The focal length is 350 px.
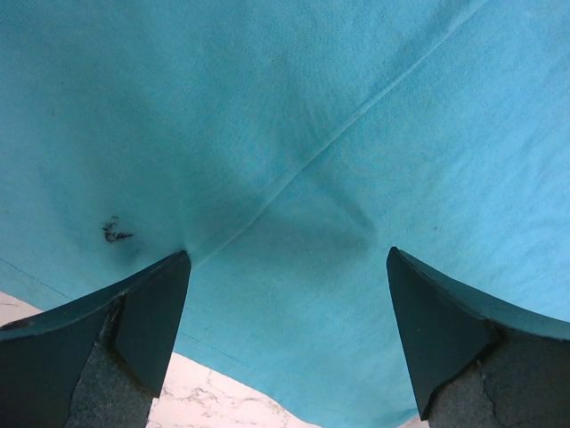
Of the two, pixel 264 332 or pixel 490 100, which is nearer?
pixel 490 100

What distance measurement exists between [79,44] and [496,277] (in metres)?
0.207

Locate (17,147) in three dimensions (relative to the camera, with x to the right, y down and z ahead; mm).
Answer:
(-96, -24, 122)

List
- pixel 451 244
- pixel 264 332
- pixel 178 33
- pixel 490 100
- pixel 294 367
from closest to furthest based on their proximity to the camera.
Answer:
pixel 178 33
pixel 490 100
pixel 451 244
pixel 264 332
pixel 294 367

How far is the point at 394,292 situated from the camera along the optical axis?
5.50 inches

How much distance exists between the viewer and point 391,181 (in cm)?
14.3

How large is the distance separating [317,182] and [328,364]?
0.127 meters

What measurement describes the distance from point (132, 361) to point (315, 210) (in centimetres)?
8.7

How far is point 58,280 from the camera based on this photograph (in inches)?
6.18

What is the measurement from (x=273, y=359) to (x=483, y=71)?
0.178 meters

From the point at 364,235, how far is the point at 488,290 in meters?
0.084

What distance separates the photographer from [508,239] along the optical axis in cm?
16.7

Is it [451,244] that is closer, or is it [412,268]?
[412,268]

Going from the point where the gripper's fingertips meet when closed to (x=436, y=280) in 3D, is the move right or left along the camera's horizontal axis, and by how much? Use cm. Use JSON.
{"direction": "right", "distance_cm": 4.6}

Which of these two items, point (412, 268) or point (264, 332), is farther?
point (264, 332)

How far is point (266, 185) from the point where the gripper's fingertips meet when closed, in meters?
0.033

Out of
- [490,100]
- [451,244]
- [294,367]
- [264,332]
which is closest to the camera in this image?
[490,100]

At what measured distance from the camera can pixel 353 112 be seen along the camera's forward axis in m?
0.125

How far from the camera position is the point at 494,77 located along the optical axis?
12.3 cm

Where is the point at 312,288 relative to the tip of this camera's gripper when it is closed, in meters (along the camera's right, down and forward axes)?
(0.013, 0.018, 0.025)

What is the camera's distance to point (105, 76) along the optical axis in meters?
0.111

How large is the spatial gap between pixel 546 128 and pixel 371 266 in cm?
9.1

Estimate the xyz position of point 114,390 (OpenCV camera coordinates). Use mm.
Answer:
(-44, 44, 87)

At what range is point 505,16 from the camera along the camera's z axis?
11.2 centimetres

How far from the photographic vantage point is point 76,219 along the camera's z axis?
0.140 meters

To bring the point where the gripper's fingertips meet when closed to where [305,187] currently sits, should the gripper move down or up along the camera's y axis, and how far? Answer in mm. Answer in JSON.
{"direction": "up", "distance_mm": 30}

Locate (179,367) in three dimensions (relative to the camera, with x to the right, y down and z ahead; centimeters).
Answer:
(-6.5, 9.0, 20.5)
